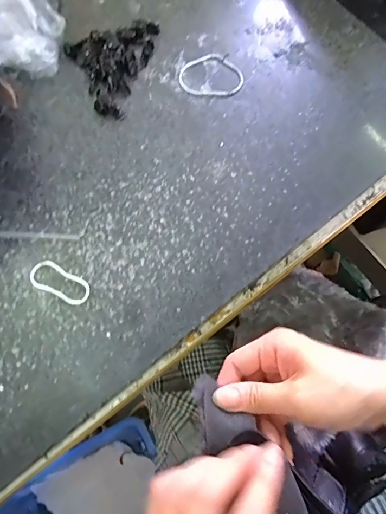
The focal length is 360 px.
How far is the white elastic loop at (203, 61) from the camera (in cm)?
34.7
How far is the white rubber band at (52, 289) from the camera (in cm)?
28.6
